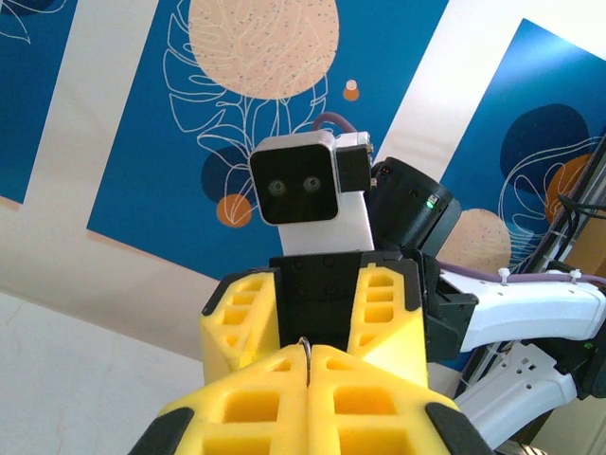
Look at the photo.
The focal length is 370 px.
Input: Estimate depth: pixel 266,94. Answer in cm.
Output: 61.5cm
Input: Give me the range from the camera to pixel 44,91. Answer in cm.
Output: 59.9cm
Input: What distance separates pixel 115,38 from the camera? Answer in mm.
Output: 585mm
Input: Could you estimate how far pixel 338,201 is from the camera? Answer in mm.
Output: 187mm
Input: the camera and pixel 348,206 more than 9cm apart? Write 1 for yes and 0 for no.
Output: 1
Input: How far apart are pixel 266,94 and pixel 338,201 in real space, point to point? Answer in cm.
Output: 48.1cm
